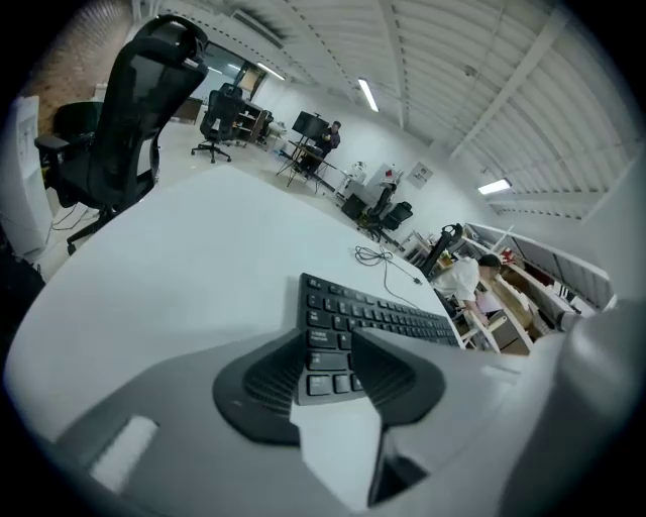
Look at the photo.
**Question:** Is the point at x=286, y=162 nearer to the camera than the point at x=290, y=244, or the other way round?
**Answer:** The point at x=290, y=244.

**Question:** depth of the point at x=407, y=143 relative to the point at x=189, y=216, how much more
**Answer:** Roughly 9.8 feet.

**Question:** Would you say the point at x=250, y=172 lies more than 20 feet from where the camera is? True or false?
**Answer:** False.

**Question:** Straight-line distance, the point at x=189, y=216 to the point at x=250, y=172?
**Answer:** Roughly 8.8 feet.

